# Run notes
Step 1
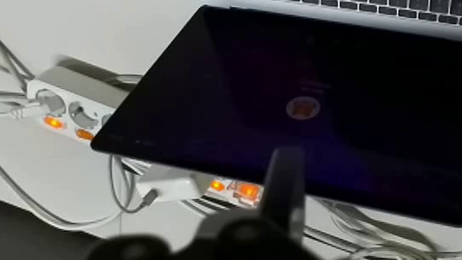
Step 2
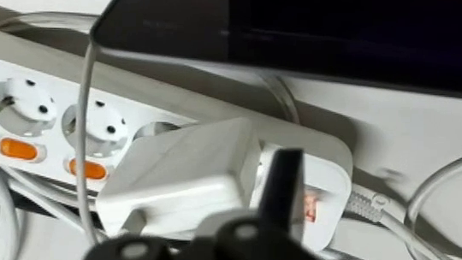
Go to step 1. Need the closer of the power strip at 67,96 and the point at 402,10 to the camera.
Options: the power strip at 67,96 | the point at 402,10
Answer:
the point at 402,10
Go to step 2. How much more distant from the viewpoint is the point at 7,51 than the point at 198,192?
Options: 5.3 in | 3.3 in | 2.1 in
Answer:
3.3 in
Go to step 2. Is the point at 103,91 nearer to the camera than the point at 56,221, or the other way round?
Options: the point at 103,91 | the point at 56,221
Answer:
the point at 103,91
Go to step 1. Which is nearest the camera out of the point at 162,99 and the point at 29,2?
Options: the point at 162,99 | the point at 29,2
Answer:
the point at 162,99
